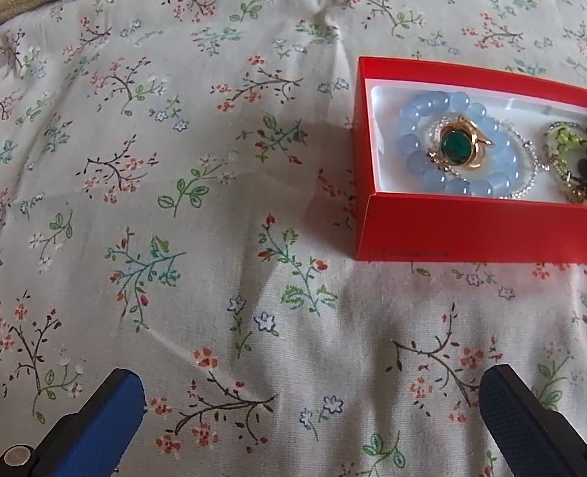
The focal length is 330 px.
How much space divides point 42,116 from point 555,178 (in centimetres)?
38.7

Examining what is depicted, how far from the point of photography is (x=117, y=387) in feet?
0.301

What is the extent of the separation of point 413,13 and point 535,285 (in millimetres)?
239

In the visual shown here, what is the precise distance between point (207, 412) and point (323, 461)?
0.055 m

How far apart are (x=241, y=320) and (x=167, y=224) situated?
0.068 metres

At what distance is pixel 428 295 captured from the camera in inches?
7.22

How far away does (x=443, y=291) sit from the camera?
0.184 metres

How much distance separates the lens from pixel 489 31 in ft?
0.912

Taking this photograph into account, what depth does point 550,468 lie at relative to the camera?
6.0 cm

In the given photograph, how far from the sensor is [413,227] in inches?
6.57

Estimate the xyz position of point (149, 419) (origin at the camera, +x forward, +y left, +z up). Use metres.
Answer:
(0.158, 0.066, -0.082)

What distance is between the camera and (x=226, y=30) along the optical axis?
0.294m

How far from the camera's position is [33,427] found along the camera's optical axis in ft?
0.500

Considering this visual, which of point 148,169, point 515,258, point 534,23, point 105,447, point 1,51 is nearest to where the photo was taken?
point 105,447

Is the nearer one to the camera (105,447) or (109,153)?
(105,447)

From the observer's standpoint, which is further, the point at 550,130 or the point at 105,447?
the point at 550,130

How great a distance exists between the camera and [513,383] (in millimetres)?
87

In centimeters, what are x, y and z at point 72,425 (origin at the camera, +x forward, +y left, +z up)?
(7.4, 5.2, -4.3)

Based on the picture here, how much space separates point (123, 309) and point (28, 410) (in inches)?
3.14

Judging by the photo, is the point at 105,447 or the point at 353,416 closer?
the point at 105,447

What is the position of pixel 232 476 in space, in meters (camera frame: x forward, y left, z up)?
(0.145, 0.028, -0.101)

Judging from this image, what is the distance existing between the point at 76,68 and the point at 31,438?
310mm

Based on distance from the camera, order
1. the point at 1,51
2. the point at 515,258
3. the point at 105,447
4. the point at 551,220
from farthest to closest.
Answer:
the point at 1,51, the point at 515,258, the point at 551,220, the point at 105,447
